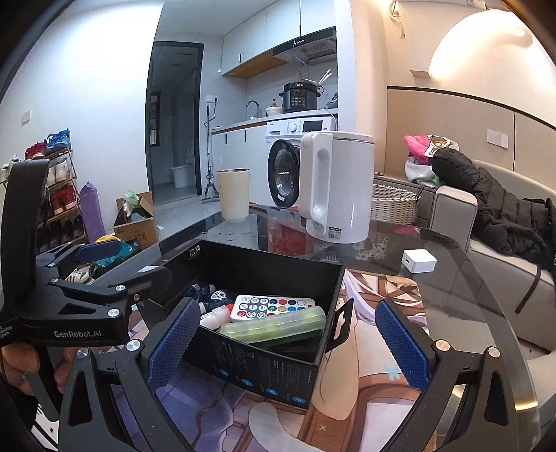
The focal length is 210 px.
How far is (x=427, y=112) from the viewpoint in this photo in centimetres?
107.4

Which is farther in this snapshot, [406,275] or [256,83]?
[256,83]

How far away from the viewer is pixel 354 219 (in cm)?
41.2

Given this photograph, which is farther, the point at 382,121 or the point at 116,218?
the point at 382,121

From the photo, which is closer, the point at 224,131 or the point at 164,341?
the point at 164,341

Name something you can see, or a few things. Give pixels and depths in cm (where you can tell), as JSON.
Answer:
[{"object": "glass table", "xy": [468, 295]}, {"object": "box", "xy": [264, 364], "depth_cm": 11.6}, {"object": "small white cube", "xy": [419, 261], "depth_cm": 31.2}, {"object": "shoe rack", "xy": [59, 194]}, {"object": "beige cup", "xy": [234, 194], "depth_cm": 49.1}, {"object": "white kettle", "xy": [338, 188], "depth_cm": 38.9}]

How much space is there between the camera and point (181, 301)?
0.10 metres

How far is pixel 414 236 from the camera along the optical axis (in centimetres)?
46.9

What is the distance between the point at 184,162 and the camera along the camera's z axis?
11.793ft

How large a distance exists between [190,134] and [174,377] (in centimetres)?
412.8

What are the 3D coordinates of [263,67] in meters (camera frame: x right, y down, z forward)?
(-0.285, -2.017, 1.873)

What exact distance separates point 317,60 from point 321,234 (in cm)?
203.2

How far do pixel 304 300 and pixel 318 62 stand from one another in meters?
2.19

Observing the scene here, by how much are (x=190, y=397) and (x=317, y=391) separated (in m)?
0.11

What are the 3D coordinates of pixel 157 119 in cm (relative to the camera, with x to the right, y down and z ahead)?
(-273.3, -255.4, 331.1)

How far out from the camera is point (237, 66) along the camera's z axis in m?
1.78

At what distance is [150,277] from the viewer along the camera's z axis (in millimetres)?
128

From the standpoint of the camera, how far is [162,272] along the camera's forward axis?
138 mm
